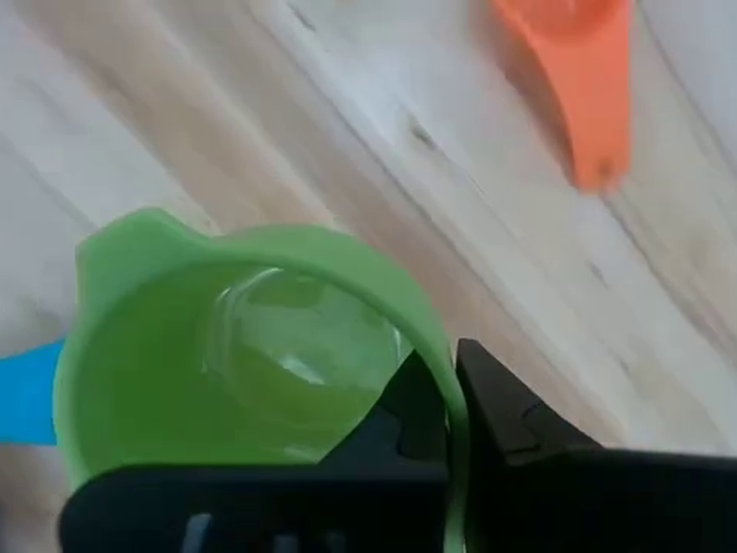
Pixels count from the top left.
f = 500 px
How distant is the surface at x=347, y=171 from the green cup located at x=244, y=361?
Approx. 13.5 centimetres
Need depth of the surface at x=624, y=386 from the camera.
Approx. 27.5 centimetres
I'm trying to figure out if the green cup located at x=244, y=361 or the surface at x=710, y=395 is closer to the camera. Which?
The green cup located at x=244, y=361
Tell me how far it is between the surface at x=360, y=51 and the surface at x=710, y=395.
Approx. 27.3 centimetres
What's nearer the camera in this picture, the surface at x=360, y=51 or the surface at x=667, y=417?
The surface at x=360, y=51
